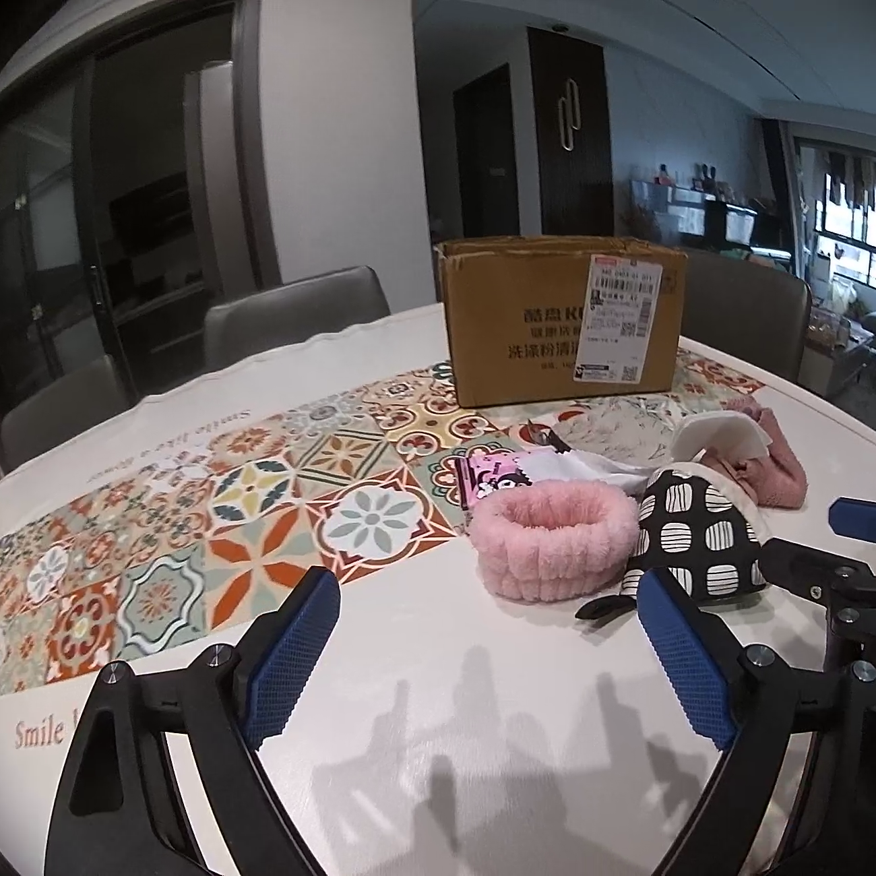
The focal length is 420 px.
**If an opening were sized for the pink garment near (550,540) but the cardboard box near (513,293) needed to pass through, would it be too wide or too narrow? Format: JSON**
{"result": "too narrow"}

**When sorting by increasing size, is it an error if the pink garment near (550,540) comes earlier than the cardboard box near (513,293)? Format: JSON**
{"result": "no"}

